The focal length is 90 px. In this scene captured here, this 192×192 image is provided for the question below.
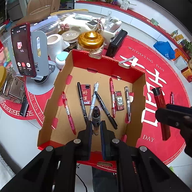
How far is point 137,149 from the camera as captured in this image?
0.062 m

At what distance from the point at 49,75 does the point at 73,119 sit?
0.611ft

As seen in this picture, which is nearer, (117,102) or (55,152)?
(55,152)

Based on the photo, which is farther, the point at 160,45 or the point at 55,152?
the point at 160,45

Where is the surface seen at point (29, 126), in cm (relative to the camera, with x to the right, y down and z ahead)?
(-62.4, 27.8, 64.5)

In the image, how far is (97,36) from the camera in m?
0.267

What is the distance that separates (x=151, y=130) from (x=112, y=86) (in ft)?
0.794

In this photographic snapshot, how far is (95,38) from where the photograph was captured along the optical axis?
0.869 ft

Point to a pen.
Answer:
(96,117)

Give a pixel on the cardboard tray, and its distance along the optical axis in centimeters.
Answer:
(138, 94), 27.4 centimeters

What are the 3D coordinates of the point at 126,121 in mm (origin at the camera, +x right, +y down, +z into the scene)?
(106, 86, 291)

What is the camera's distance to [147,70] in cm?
39.5

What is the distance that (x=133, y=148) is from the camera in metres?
0.063

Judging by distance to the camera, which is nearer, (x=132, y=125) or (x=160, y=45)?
(x=132, y=125)

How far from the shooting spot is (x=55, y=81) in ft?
0.717

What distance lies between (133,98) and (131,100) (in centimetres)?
1.0

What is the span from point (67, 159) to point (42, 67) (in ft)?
0.761

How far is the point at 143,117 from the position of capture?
31.1cm

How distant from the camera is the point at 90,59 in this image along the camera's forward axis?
27.4 cm
